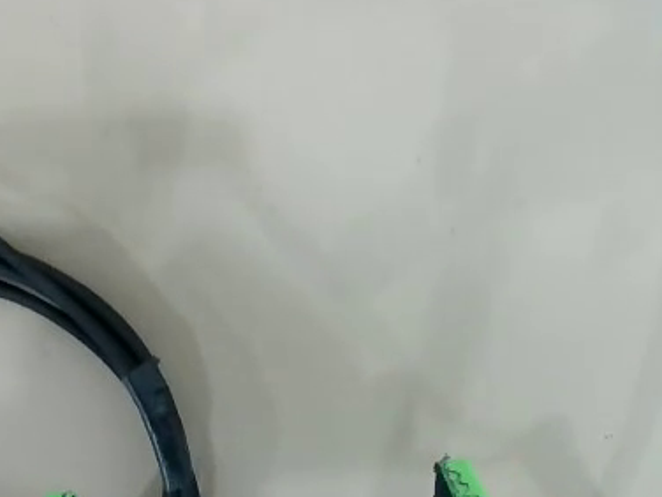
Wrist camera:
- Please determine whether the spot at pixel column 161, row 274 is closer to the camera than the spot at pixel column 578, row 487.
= yes
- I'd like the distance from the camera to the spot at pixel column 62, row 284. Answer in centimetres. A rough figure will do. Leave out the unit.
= 18
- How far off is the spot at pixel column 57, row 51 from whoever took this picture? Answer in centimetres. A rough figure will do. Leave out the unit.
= 17
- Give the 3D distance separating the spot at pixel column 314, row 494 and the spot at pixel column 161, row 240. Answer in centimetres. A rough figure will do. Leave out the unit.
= 10
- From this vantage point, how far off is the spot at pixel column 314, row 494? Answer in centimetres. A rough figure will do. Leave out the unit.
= 22
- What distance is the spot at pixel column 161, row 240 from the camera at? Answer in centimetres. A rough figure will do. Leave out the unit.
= 19
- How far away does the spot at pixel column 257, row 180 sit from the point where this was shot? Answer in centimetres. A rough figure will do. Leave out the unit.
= 19
